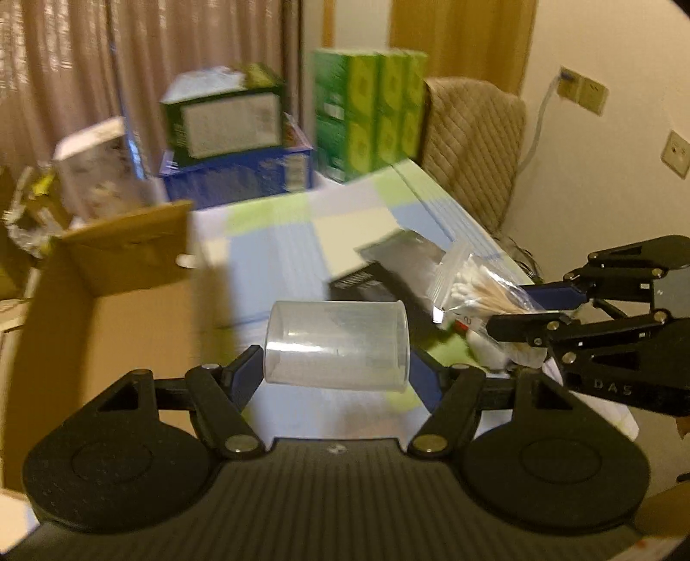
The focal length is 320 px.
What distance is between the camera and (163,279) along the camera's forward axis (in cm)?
41.6

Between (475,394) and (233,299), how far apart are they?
385 millimetres

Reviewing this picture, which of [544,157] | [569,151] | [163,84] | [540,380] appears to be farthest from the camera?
[163,84]

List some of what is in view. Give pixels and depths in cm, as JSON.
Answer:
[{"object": "open cardboard box", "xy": [108, 302], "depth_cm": 39.2}, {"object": "light plastic cup", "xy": [337, 345], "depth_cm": 13.3}, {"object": "table", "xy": [276, 241], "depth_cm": 50.3}]

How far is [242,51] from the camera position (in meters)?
1.133

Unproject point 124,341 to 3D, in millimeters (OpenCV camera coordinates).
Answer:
(-280, 90, 351)

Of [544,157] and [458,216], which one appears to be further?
[544,157]

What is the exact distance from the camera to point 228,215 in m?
0.546

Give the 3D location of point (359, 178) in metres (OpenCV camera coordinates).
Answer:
(0.048, -0.200, 0.652)

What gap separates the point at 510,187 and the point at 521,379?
107.5cm

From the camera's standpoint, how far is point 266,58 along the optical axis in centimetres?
116.9

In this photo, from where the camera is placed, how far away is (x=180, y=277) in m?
0.426

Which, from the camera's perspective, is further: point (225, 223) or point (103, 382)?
point (225, 223)

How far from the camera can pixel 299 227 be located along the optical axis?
0.529 m

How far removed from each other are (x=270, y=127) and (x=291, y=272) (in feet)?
0.822

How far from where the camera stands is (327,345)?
13.4cm

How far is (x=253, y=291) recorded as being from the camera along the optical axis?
0.431 metres

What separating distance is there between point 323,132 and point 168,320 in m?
0.440
